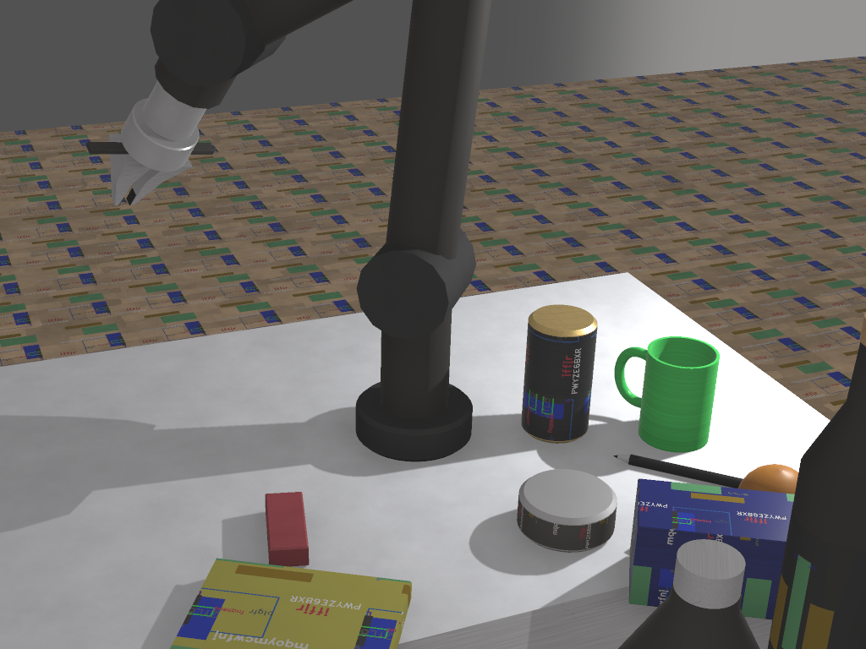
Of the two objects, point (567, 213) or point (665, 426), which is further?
point (567, 213)

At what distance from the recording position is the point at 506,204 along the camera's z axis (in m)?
4.49

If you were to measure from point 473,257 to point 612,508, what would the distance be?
0.27 meters

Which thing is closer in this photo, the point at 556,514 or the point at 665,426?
the point at 556,514

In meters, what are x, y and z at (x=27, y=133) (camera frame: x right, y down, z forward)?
(-1.555, -0.735, 5.038)

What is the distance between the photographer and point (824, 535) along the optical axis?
875 mm

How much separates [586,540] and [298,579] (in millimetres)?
245

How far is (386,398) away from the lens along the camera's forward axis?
1.25 meters

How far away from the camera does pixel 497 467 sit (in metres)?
1.23

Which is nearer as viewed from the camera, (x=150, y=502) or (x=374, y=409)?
(x=150, y=502)

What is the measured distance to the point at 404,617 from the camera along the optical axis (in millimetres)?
1021

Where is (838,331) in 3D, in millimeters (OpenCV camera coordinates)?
(1127, 20, 3652)

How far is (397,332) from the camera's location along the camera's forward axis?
46.82 inches

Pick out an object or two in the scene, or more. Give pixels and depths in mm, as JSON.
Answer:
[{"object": "mug", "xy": [673, 391], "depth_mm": 1241}, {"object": "can", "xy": [567, 510], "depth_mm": 1108}]

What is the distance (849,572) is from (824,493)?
5.9 centimetres

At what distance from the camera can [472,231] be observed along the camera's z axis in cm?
425.5

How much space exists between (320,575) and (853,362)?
8.925 feet

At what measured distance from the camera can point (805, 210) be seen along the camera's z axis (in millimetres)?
4518
